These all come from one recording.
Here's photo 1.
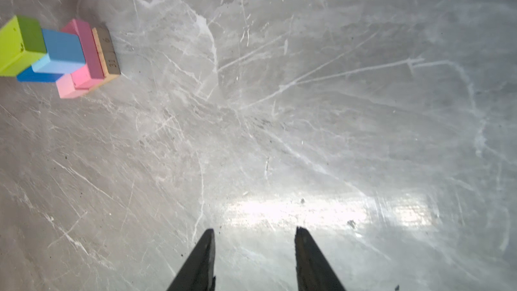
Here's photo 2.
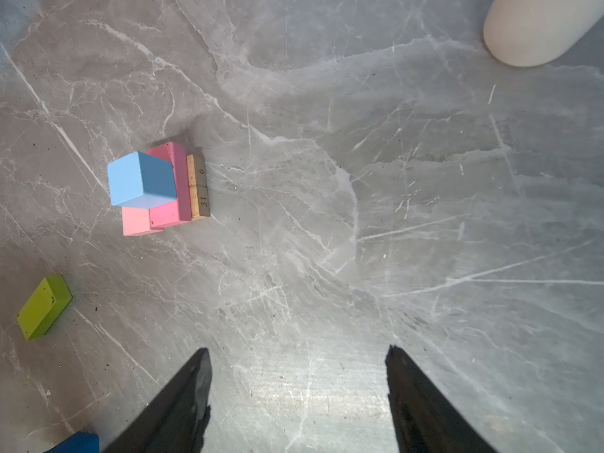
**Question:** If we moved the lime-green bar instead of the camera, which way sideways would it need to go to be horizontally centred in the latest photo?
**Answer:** right

